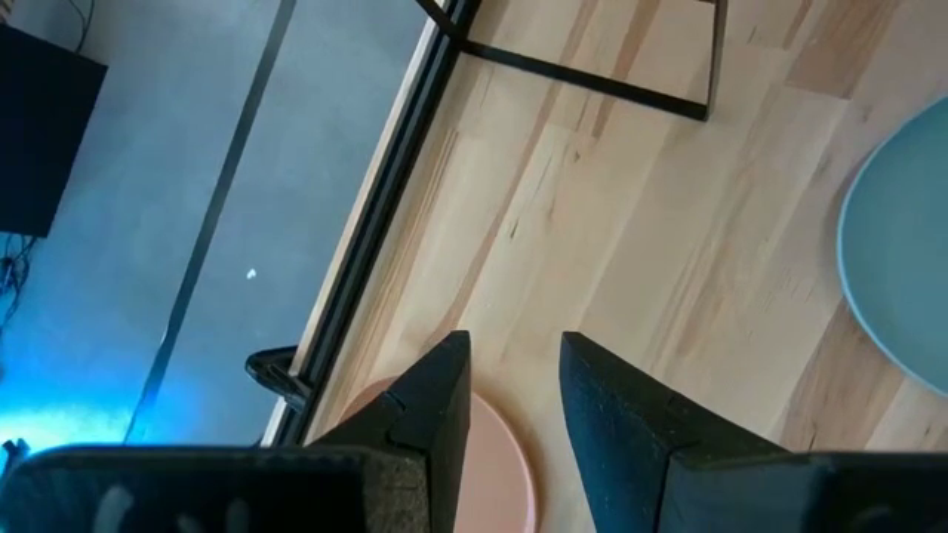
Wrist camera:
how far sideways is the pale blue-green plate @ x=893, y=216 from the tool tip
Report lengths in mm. Estimate: 231 mm right.
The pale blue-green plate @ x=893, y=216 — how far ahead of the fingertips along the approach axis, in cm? It's 17.3 cm.
